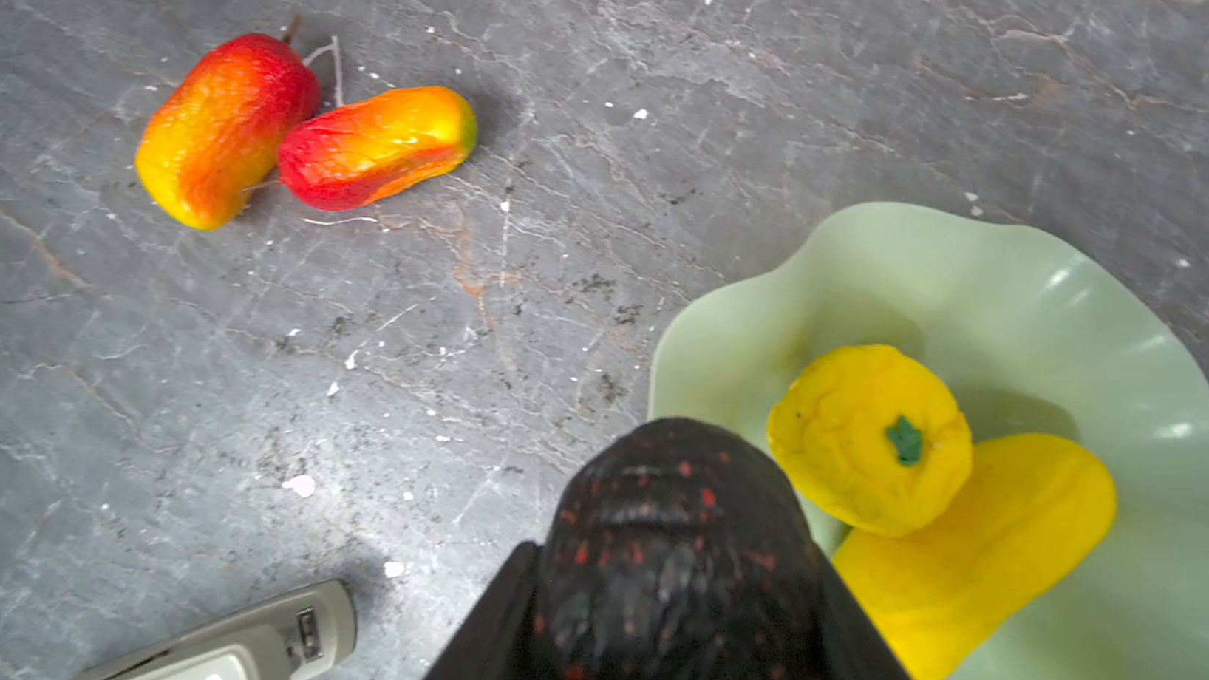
If the camera rolled a half turn around its lens axis, which side of the image would the mint-green fruit bowl at (x=1150, y=641) be on, right or left?
Answer:
Left.
To slip past the round yellow fruit at (x=850, y=419) without contact, should the gripper travel along the left or right part of the frame?
Answer:
Left.
Suppose a robot labels objects in order along a horizontal pass, and the red-and-yellow fruit at (x=397, y=139) gets an earlier label than the round yellow fruit at (x=850, y=419). Did it start at the left or right?
Answer:
Left.
Would it be wrong to say the part of the mint-green fruit bowl at (x=1150, y=641) is in the right half of the picture?
Answer:
No.
